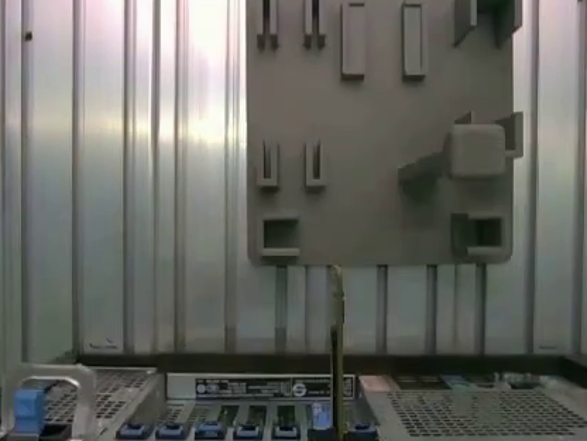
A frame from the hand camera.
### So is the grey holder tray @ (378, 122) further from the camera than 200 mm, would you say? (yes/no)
yes

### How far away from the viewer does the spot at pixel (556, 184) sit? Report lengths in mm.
around 443 mm

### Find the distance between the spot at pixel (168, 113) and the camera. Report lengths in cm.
around 43.9 cm

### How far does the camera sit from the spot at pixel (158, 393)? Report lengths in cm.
around 39.5 cm

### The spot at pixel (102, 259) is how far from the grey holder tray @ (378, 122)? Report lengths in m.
around 0.239 m

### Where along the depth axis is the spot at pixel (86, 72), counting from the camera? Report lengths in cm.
around 43.9 cm

